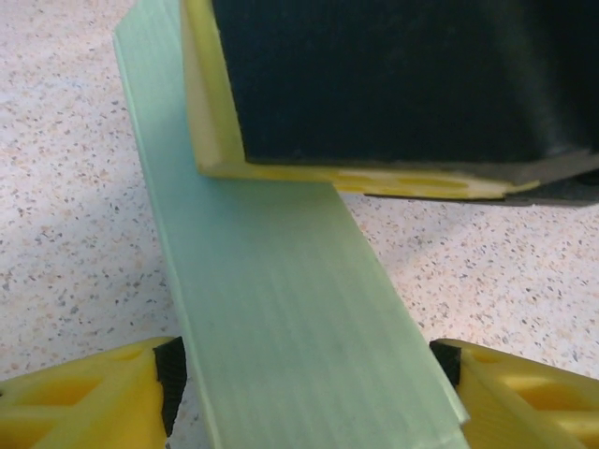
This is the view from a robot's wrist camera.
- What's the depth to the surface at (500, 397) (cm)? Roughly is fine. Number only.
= 6
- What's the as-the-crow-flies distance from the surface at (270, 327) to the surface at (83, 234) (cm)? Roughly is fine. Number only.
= 17
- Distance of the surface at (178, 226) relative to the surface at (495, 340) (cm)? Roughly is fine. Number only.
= 18
